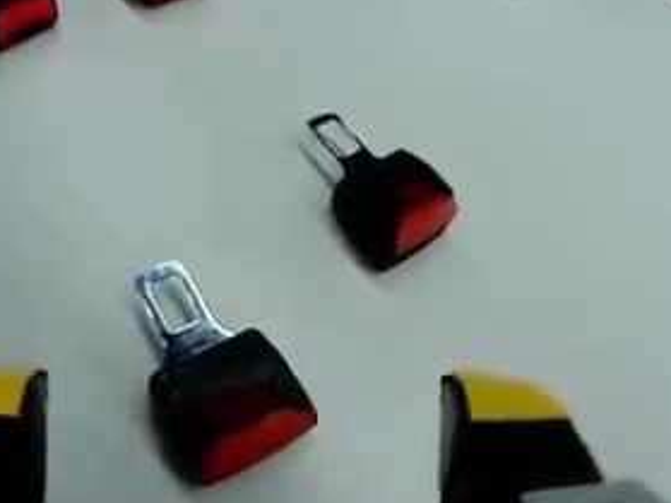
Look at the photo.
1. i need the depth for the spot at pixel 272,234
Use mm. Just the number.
238
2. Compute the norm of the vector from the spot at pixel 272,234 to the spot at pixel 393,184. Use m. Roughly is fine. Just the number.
0.06
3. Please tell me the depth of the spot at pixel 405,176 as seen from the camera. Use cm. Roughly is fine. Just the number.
24
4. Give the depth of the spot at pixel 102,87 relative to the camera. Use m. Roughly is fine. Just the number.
0.25
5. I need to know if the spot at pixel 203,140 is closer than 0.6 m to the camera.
Yes.
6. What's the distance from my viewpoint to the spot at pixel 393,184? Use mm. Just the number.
235
